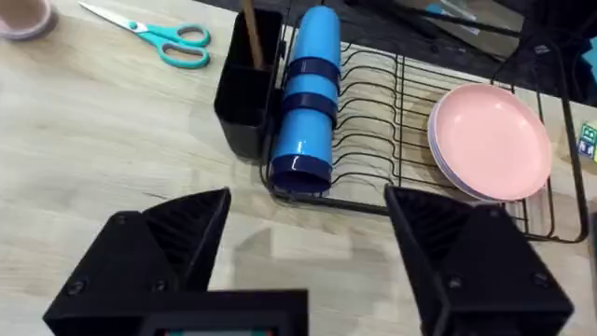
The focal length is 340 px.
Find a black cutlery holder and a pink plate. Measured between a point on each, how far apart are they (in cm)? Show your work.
Black cutlery holder: pixel (244, 93), depth ≈ 41.9 cm
Pink plate: pixel (490, 140), depth ≈ 49.8 cm
Gap in the image plane ≈ 34.8 cm
Depth gap = 49.8 - 41.9 = 7.9 cm
Distance = √(gap in the image plane² + depth gap²) = √(34.8² + 7.9²) = 35.7 cm
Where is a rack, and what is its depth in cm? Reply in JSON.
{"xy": [400, 121], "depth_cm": 52.3}
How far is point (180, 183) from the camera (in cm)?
44.1
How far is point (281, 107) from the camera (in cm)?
42.9
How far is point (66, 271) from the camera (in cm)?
38.9
